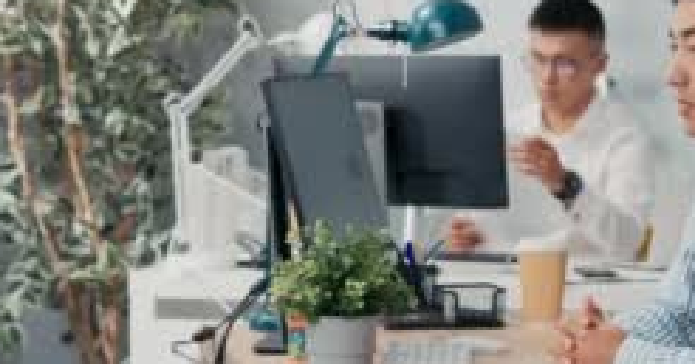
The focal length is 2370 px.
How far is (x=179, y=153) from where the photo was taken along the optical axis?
14.9 ft

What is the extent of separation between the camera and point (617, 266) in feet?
14.7

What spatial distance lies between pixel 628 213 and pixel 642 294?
34.9 inches

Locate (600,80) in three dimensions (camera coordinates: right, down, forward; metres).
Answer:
(0.63, -0.25, 5.88)

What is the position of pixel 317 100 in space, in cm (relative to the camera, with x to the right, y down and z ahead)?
(-4, -12, 352)

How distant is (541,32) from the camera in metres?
5.27

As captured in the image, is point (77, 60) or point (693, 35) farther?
point (77, 60)

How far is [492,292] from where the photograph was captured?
362cm

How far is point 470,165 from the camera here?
3.96 metres

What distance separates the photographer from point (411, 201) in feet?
13.1

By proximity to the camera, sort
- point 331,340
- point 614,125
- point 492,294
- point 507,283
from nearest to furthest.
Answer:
point 331,340 → point 492,294 → point 507,283 → point 614,125

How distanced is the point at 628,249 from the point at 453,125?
115 cm

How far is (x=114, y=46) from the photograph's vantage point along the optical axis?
5710 mm

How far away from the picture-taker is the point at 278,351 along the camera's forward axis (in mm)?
3272

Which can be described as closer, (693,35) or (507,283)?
(693,35)

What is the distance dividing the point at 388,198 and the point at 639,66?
2.38m

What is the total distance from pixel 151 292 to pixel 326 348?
1.52m

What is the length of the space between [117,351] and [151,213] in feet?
1.38

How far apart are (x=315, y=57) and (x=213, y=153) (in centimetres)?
112

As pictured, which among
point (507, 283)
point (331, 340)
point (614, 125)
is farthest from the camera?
point (614, 125)

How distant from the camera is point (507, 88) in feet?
19.9

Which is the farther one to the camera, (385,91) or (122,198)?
(122,198)

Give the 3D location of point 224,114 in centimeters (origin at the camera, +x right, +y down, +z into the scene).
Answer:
(-31, -17, 599)
